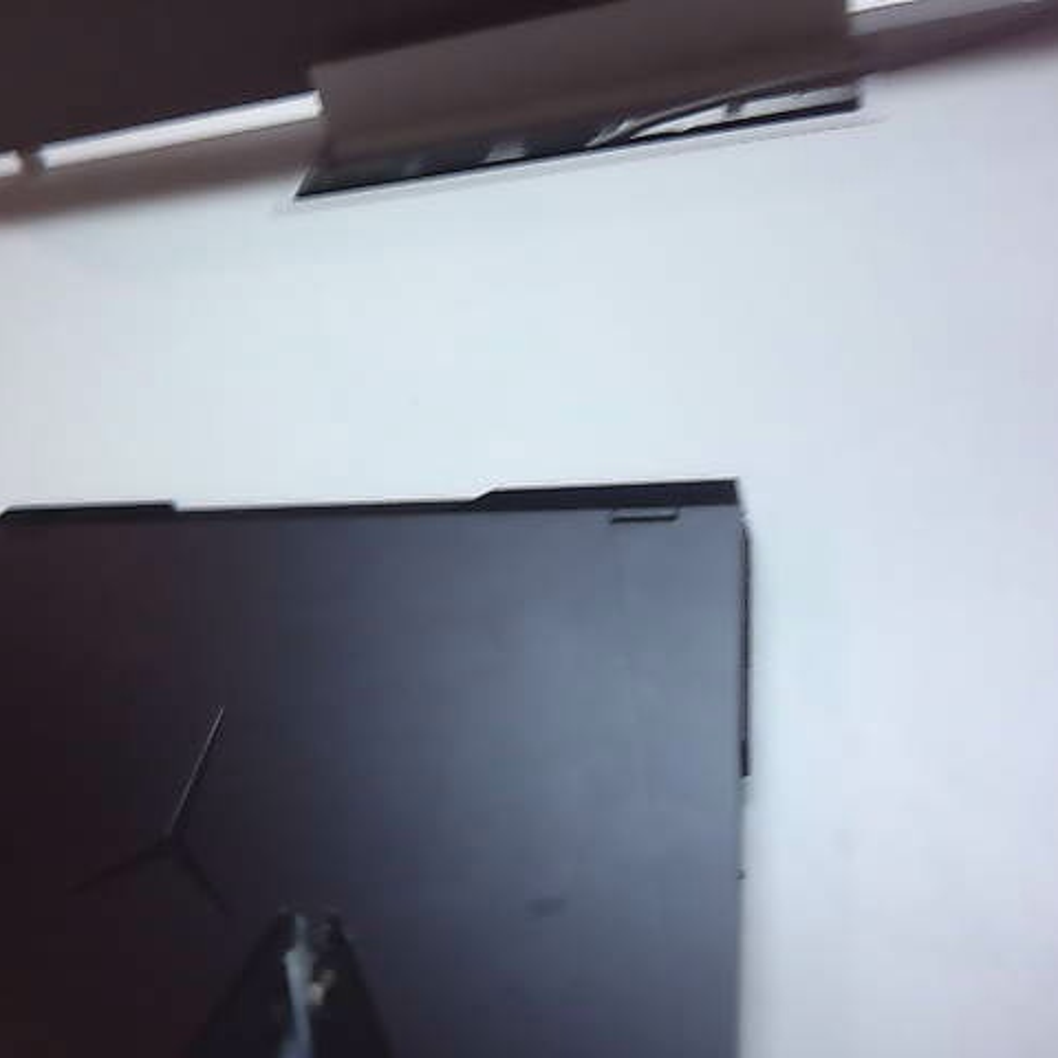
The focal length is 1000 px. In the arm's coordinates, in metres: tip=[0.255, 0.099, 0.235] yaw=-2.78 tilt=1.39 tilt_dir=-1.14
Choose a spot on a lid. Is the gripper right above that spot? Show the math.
Lid: at (408, 752)
Going straight down, the gripper lands: below the picture
Gap right in the picture ≈ -0.054 m
Gap up in the picture ≈ 0.151 m
Picture right, in the arm's axes = (cos(yaw), sin(yaw)) = (cos(-2.78), sin(-2.78)) = (-0.935, -0.354)
Picture up, in the arm's axes = (-sin(yaw), cos(yaw)) = (0.354, -0.935)
Move = gap right * picture right + gap up * picture up = -0.054 * (-0.935, -0.354) + 0.151 * (0.354, -0.935) = (0.104, -0.122) m
Goal = tip + move = (0.255, 0.099) + (0.104, -0.122) = (0.359, -0.023) m
Distance to move = sqrt(0.104^2 + (-0.122)^2) = 0.160 m
Lined up (within 0.02 m)? 0.160 >= 0.02, so no
